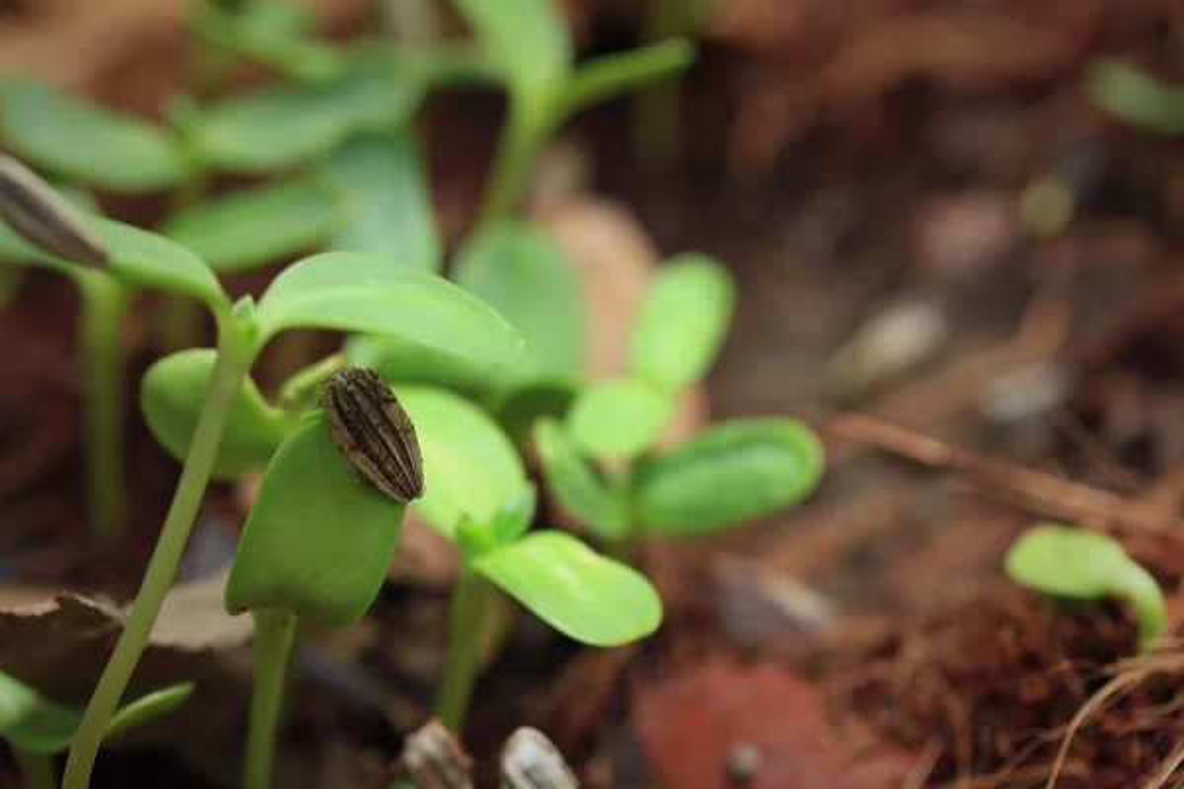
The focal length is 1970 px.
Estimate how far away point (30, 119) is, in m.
0.205
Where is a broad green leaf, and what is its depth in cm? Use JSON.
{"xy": [383, 306], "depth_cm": 15.0}
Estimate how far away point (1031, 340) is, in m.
0.263
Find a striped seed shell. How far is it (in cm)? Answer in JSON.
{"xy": [373, 432], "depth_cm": 14.5}
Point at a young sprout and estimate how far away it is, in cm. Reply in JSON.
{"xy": [506, 549], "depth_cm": 16.1}
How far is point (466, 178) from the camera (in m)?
0.275
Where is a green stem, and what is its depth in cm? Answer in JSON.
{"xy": [103, 399], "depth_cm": 21.3}
